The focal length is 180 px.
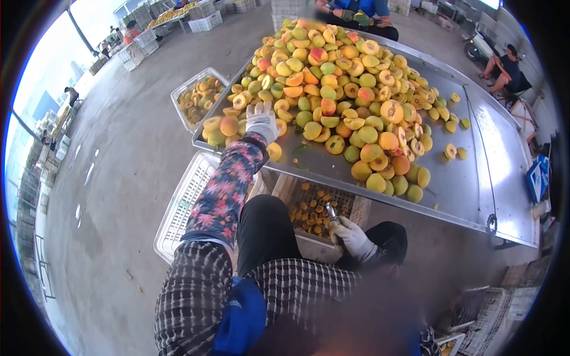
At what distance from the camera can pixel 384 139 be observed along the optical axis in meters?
0.465

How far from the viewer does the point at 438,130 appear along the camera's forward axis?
564mm

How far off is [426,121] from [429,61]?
0.730 m

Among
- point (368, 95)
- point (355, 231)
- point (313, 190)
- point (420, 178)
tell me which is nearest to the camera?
point (355, 231)

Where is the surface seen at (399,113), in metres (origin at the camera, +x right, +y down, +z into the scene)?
(0.365, -0.194, 0.473)

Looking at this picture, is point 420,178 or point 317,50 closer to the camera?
point 420,178

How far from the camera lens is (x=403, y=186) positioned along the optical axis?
0.480m

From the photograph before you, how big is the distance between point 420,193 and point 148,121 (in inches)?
78.39

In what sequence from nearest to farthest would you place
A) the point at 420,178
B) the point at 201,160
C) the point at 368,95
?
the point at 420,178 → the point at 368,95 → the point at 201,160

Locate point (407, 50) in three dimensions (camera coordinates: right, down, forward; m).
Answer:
(0.848, -0.854, 0.816)

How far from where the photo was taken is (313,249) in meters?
0.809

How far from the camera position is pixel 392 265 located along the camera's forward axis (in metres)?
0.325

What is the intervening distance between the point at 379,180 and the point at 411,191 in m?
0.136

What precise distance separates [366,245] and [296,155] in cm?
35.6

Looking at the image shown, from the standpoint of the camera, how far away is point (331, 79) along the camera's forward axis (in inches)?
22.40

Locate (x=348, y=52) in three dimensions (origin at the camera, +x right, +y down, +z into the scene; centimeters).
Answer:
(25.5, -48.6, 57.0)

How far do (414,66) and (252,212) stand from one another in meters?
1.179

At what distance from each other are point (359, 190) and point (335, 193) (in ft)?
1.485

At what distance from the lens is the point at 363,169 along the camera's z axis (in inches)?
19.91

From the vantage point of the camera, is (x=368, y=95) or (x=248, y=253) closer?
(x=248, y=253)

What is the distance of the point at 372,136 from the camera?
0.474 m

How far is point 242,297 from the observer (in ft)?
0.721

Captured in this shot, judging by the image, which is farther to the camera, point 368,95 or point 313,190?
point 313,190
